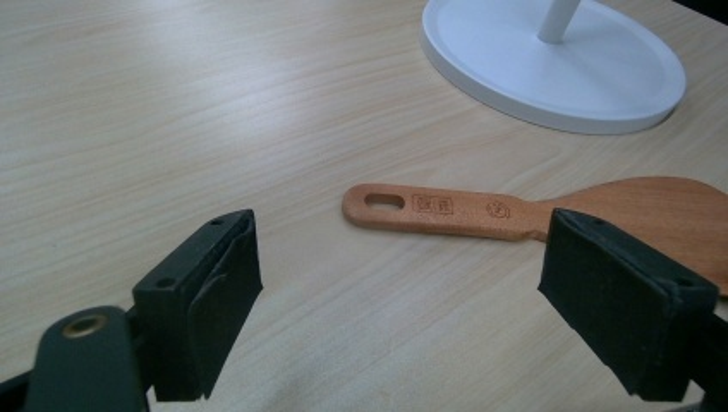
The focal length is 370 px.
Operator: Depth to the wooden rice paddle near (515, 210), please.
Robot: About 7.3 inches from the camera.
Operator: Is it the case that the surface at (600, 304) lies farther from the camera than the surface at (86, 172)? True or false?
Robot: false
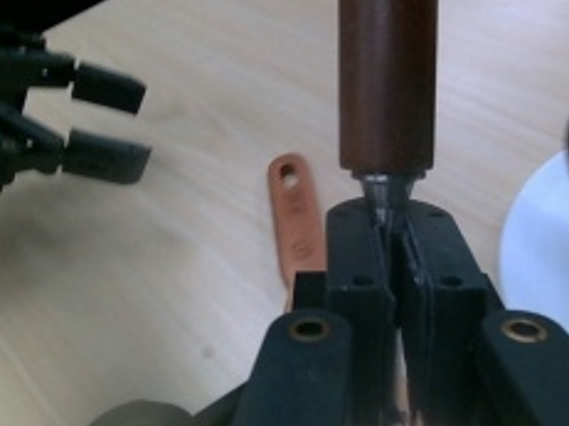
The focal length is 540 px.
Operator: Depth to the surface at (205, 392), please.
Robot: About 9.2 inches from the camera.
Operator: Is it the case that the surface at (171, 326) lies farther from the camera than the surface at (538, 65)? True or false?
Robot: false
